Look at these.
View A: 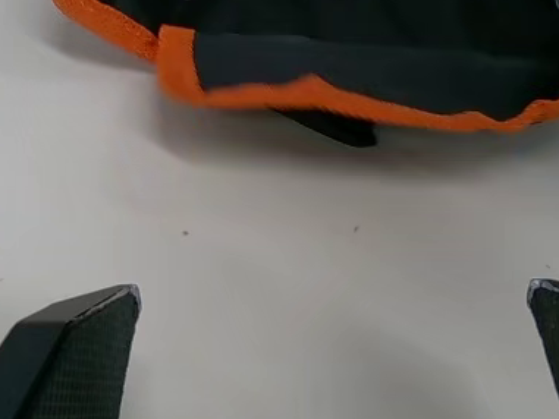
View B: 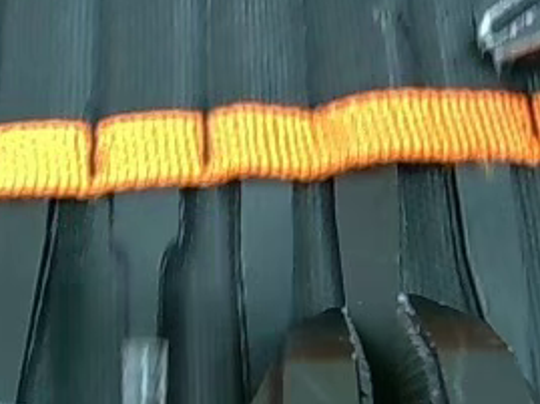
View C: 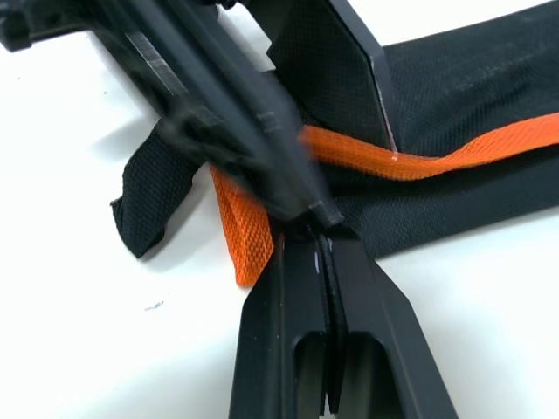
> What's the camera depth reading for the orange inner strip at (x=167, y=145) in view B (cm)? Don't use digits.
eleven centimetres
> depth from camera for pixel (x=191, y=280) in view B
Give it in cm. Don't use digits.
eleven centimetres
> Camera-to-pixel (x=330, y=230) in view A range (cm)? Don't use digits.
sixteen centimetres
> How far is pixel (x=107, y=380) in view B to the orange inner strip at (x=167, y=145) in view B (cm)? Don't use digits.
three centimetres
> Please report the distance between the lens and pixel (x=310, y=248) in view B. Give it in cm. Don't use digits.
eleven centimetres
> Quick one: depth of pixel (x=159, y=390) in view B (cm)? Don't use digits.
ten centimetres
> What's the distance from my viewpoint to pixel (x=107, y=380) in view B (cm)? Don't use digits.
ten centimetres
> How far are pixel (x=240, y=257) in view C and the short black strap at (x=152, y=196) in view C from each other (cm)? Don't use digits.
three centimetres
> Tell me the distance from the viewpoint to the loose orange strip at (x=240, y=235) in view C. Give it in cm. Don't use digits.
ten centimetres
